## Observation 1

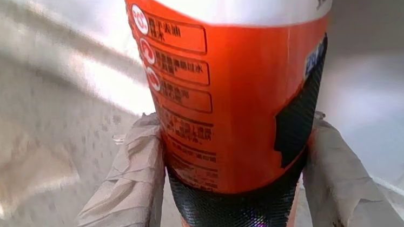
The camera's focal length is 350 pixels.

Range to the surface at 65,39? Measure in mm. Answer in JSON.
{"answer_mm": 211}
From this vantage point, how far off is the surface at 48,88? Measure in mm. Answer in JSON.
{"answer_mm": 223}
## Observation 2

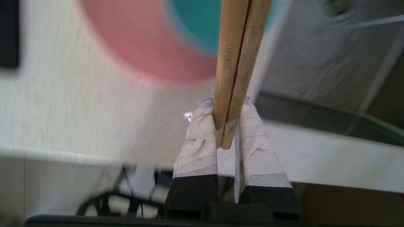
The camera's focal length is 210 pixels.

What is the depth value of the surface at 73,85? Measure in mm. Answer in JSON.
{"answer_mm": 244}
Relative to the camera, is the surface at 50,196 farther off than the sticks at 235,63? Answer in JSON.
{"answer": true}
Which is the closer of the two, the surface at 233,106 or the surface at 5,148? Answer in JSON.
{"answer": "surface at 233,106"}
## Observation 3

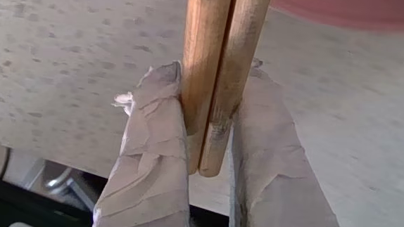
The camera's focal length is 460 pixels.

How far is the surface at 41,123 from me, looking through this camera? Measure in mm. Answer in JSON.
{"answer_mm": 190}
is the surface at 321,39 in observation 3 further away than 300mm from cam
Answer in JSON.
{"answer": false}
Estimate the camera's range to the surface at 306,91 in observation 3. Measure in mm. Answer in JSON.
{"answer_mm": 190}
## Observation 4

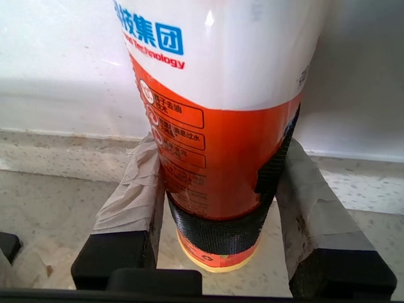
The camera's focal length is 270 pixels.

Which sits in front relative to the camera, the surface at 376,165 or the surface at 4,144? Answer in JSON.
{"answer": "surface at 376,165"}
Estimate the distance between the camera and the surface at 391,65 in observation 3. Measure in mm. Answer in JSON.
{"answer_mm": 186}
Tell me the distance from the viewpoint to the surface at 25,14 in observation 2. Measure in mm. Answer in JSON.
{"answer_mm": 214}
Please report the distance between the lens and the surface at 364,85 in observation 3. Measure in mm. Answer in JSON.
{"answer_mm": 191}
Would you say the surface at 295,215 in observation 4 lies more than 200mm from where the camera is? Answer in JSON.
{"answer": false}
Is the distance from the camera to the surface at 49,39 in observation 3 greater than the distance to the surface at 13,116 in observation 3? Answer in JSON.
{"answer": false}
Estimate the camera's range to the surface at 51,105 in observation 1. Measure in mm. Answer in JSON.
{"answer_mm": 221}
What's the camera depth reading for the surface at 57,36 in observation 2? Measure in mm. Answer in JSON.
{"answer_mm": 226}
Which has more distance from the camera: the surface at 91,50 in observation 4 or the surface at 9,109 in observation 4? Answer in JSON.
{"answer": "surface at 9,109 in observation 4"}
